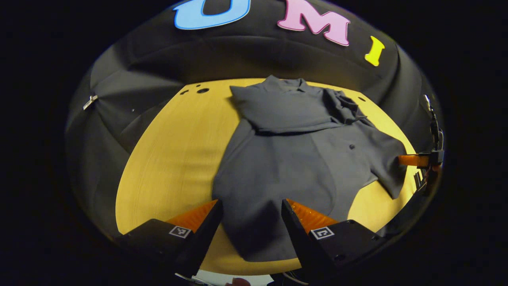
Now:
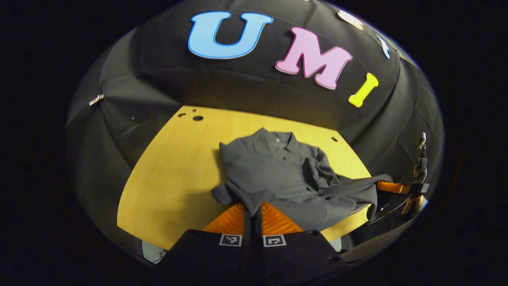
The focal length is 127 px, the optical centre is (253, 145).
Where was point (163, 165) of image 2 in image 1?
[162, 144]
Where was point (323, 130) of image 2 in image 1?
[348, 91]
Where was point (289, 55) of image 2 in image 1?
[289, 15]
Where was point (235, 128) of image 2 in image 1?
hidden
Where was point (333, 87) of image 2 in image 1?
[346, 44]
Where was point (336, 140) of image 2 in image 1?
[363, 99]
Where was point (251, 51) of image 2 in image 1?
[247, 14]
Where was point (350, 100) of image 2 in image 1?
[366, 58]
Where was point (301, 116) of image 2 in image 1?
[321, 77]
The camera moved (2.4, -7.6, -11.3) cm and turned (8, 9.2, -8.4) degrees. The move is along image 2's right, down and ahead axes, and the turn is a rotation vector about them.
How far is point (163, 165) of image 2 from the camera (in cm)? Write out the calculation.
Match in image 1: (162, 144)
Lens distortion: too large to triangulate
Depth by eye ~ 33.1 cm
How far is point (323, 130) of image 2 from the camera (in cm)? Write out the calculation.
Match in image 1: (348, 91)
Lens distortion: too large to triangulate
Depth by eye ~ 77.6 cm
